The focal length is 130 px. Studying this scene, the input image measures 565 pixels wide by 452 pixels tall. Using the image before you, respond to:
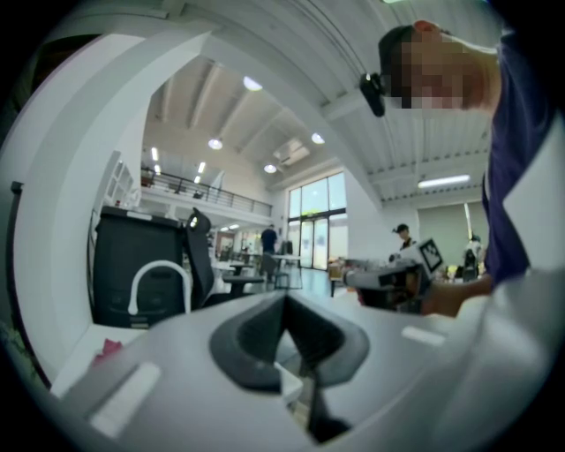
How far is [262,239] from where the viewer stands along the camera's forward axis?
347.4 centimetres

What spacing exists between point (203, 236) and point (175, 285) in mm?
495

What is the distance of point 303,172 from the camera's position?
5985 mm

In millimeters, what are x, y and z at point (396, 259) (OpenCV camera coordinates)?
(222, 62, 212)

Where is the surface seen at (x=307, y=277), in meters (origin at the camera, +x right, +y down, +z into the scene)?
(0.788, 1.658, 4.223)

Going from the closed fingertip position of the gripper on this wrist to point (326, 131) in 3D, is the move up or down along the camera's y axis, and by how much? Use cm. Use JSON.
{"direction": "up", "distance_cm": 125.6}

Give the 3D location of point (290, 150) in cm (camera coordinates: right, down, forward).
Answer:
(25.2, -318.7, 502.3)

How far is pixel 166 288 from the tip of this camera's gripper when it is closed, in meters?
0.85

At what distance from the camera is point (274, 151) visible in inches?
231.24

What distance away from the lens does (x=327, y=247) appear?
208.13 inches

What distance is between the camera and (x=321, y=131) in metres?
1.40

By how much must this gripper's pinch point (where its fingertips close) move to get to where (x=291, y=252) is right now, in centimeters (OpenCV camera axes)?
(35.7, 107.5, 597.9)

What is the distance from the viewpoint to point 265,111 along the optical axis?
4034mm

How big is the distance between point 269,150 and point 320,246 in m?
5.06

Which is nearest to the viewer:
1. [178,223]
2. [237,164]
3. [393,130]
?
[178,223]

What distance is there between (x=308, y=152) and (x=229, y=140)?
3.78m

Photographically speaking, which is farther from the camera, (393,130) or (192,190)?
(192,190)

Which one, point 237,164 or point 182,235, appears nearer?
point 182,235

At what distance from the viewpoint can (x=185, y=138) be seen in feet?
14.28

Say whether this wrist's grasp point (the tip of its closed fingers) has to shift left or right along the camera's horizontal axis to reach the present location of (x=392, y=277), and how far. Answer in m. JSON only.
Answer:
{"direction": "right", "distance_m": 0.175}

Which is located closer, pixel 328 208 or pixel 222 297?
pixel 222 297

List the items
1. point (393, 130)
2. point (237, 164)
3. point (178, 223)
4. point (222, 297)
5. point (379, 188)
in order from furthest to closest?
point (237, 164) → point (379, 188) → point (393, 130) → point (222, 297) → point (178, 223)

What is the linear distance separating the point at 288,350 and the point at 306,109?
7.683 ft

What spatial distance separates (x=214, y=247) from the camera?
18.070 ft

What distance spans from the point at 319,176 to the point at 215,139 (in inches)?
186.30

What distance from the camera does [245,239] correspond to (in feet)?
22.34

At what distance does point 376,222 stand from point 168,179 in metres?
7.79
